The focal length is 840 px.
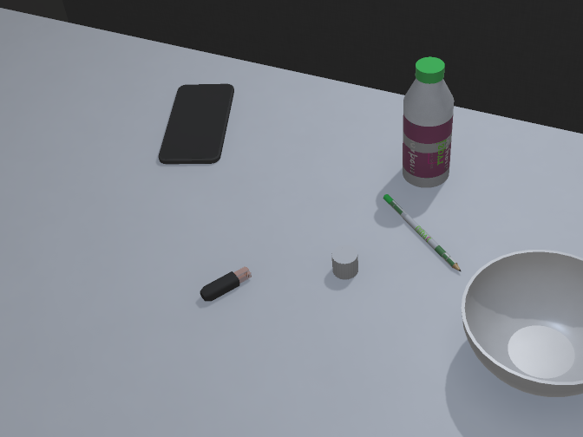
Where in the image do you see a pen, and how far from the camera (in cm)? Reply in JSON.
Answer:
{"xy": [421, 231], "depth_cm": 88.7}

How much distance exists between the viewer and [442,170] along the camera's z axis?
3.062 feet

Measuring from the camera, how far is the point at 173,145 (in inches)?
40.35

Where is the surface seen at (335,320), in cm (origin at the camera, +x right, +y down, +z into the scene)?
(4.3, 10.0, 82.0)

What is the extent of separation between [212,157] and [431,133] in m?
0.269

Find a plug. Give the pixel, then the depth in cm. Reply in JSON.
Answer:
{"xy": [225, 284], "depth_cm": 84.8}

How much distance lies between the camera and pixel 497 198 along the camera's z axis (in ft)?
3.034

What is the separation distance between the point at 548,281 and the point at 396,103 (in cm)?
35.8

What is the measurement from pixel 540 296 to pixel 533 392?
12.7 centimetres

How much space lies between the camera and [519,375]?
26.98 inches

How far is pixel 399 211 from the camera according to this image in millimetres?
913

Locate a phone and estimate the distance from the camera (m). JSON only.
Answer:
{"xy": [197, 124], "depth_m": 1.051}

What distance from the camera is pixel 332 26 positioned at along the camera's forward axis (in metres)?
1.479

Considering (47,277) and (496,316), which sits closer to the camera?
(496,316)

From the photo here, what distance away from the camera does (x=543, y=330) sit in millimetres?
785

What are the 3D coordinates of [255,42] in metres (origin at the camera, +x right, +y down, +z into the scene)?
(-0.068, -0.333, 1.587)

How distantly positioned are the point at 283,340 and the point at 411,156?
0.856 feet

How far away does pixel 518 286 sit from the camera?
798 mm

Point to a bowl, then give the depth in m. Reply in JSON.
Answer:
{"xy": [549, 322], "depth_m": 0.790}
